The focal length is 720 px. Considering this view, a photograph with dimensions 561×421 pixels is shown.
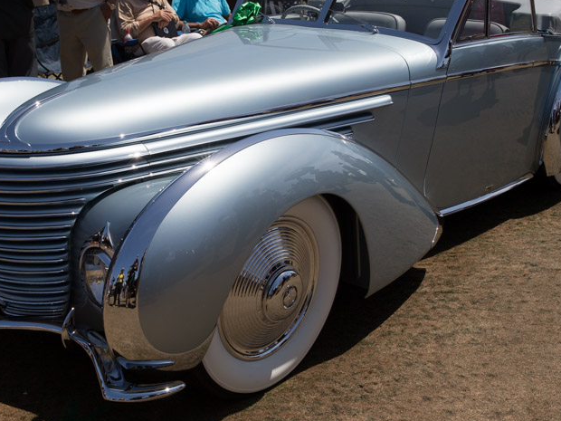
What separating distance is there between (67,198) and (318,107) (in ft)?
3.73

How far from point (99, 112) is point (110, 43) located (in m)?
3.99

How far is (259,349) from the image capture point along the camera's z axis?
2791 mm

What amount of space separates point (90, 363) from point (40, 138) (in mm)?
979

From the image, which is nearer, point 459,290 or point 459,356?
point 459,356

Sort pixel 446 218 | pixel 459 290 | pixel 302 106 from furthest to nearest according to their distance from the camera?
pixel 446 218
pixel 459 290
pixel 302 106

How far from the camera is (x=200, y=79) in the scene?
3.01 meters

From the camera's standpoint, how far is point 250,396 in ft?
9.19

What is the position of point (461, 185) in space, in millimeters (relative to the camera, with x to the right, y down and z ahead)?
(937, -134, 3829)

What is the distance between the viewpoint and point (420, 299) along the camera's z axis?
3557 mm

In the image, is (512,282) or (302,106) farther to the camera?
(512,282)

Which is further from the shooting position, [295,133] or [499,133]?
[499,133]

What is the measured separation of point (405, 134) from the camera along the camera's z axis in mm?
3412

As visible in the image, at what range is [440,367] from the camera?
3.00 metres

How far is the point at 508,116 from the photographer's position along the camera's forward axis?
4.04 metres

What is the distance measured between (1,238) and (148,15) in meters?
3.85

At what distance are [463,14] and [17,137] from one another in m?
2.27

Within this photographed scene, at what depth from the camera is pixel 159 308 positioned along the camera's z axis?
2250mm

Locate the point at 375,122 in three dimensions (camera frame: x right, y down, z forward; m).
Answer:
(0.43, -0.40, 3.28)

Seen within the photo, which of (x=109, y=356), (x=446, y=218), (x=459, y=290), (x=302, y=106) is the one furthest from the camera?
(x=446, y=218)

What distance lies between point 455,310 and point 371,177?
901mm

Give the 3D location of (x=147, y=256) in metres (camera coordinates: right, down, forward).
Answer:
(-0.41, 0.14, 2.23)

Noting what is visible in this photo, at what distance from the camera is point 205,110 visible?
112 inches
